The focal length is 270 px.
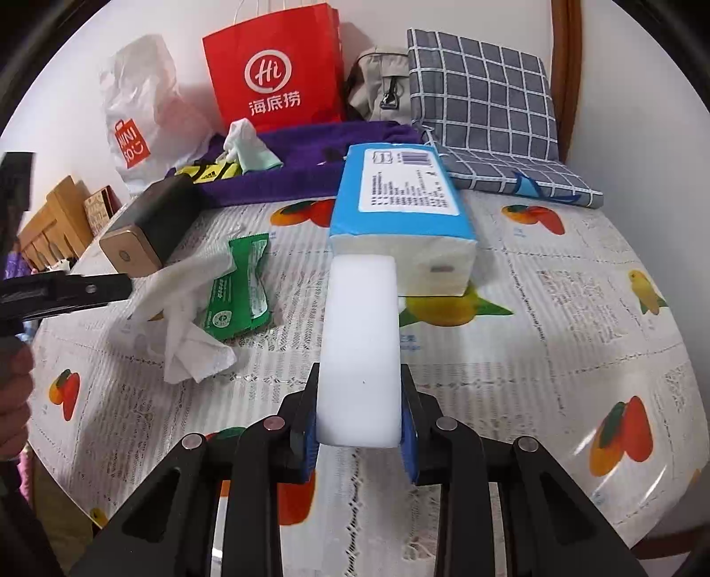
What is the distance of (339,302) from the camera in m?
0.10

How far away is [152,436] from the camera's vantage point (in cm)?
13.0

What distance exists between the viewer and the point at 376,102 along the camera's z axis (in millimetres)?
384

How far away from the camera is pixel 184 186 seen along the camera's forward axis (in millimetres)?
260

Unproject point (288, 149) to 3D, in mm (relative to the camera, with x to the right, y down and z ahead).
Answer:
(-121, -260, 403)

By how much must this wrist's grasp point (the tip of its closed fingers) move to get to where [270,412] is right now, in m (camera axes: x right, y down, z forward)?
(-0.053, 0.028, 0.015)

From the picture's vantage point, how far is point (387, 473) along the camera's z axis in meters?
0.12

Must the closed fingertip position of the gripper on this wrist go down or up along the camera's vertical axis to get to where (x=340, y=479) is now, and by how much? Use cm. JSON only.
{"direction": "down", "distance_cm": 5.4}

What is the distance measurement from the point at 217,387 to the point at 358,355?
0.12 m

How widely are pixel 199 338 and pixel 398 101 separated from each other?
0.45 m

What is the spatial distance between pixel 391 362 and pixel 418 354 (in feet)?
0.26

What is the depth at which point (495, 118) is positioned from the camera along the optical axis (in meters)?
0.33

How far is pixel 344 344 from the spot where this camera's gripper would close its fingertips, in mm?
42

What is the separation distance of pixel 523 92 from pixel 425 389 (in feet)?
1.60

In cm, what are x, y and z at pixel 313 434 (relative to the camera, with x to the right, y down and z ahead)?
(-1.5, 4.2, 8.0)

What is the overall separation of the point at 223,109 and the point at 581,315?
607 millimetres

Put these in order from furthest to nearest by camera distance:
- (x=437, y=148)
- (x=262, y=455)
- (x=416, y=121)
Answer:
(x=416, y=121) > (x=437, y=148) > (x=262, y=455)

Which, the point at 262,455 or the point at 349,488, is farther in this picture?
the point at 349,488

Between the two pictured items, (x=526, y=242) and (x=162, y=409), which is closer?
(x=162, y=409)

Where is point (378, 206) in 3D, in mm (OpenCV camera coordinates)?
(12, -61, 167)

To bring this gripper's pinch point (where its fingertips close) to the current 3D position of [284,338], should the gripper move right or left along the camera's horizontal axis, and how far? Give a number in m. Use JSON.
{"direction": "left", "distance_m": 0.051}

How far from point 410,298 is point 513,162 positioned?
312 mm

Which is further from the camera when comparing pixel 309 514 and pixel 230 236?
pixel 230 236

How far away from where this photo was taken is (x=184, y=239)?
10.72 inches

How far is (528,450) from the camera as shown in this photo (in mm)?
58

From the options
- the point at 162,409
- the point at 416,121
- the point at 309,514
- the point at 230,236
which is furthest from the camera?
the point at 416,121

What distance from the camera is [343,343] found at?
0.310ft
